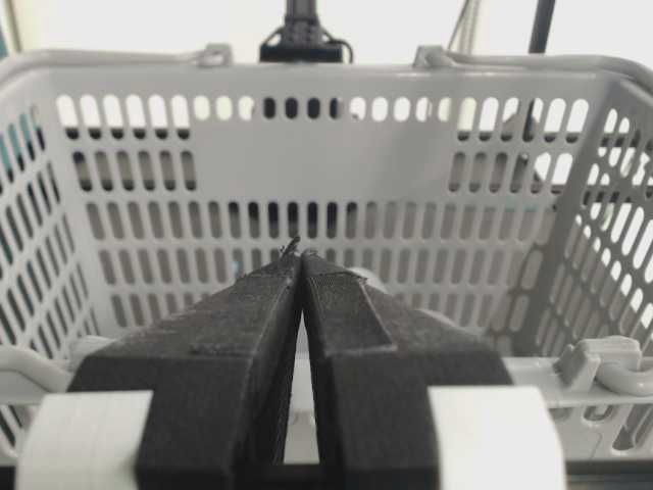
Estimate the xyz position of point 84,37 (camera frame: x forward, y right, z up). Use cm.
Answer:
(101.9, -36.3, 32.0)

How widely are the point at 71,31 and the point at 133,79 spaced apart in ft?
2.235

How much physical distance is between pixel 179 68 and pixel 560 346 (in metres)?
0.369

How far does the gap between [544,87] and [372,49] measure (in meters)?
0.638

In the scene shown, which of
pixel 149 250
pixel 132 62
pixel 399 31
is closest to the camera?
pixel 132 62

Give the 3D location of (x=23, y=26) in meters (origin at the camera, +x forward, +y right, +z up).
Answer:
(1.005, -0.453, 0.334)

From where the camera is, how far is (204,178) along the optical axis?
49.5 cm

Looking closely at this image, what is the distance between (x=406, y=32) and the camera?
1.026 metres

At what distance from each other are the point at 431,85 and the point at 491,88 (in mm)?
41

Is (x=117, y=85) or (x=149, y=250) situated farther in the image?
(x=149, y=250)

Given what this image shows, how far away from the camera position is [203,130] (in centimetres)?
46.9

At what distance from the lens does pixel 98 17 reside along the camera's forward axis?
1003 mm

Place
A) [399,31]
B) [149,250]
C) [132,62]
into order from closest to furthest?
[132,62], [149,250], [399,31]

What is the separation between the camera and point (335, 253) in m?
0.539

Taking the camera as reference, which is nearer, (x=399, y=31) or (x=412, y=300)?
(x=412, y=300)

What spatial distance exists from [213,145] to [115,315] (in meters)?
0.185

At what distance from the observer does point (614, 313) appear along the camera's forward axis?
45.0 centimetres

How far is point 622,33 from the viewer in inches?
41.38

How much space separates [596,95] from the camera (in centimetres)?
44.0

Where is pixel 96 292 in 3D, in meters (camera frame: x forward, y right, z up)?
(0.531, -0.179, -0.043)

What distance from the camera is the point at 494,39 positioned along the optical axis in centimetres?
103.1

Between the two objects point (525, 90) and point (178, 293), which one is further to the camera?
point (178, 293)

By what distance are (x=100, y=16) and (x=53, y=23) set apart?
7.6 cm
